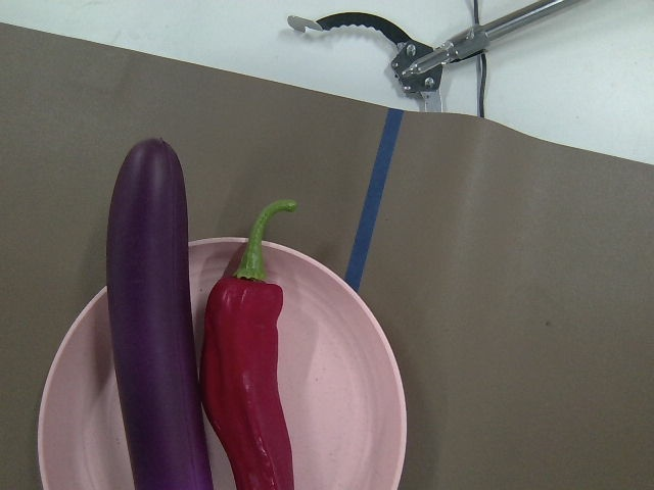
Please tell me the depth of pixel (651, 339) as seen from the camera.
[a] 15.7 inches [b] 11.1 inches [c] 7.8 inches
[b] 11.1 inches
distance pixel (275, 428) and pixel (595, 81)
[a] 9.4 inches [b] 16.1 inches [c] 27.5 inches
[b] 16.1 inches
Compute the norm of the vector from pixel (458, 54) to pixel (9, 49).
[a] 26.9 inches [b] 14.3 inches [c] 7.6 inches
[b] 14.3 inches
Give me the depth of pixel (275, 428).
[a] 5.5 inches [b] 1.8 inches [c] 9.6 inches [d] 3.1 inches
[c] 9.6 inches
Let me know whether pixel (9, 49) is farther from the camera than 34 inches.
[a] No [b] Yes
[a] No
